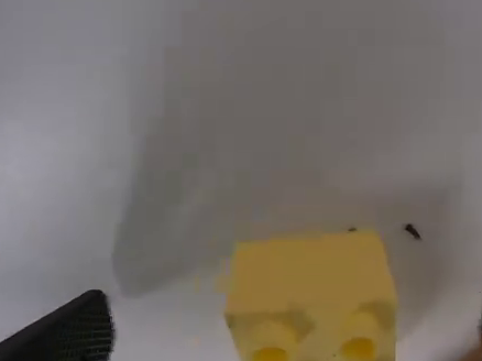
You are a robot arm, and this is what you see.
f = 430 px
In 3D, how far are the fingertips from the yellow block in metres? No need to be exact.
=> 0.02m
